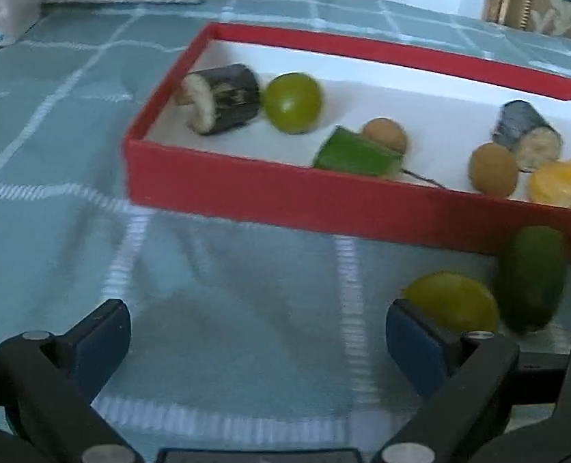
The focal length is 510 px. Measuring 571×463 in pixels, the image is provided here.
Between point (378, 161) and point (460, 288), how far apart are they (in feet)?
0.244

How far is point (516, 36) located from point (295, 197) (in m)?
0.551

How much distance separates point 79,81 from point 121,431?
10.46 inches

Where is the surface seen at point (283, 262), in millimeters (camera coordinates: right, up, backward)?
(-1, -13, -209)

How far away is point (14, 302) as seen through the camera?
0.560 ft

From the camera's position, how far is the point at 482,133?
12.79 inches

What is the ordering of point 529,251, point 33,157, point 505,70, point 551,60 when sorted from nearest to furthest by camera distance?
point 529,251 < point 33,157 < point 505,70 < point 551,60

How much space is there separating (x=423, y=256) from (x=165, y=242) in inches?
4.42

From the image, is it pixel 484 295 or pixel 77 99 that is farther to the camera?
pixel 77 99

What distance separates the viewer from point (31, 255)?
0.629ft

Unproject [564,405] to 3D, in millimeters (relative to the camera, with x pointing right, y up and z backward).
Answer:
(46, -30, -72)

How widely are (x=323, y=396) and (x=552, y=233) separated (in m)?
0.116

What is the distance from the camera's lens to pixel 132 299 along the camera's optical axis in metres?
0.182

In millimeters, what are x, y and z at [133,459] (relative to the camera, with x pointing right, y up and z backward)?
(-20, -31, -62)

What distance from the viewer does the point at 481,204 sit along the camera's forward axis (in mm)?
209

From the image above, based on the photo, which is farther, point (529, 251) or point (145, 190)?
point (145, 190)

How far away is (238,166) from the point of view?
20.7cm

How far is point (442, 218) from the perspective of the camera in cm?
21.6

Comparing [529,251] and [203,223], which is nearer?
[529,251]

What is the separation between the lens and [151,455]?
0.135 m

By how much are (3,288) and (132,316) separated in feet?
0.177

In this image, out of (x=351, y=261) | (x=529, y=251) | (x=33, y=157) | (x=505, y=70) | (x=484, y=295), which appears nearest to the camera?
(x=484, y=295)

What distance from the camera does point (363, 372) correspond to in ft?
0.557
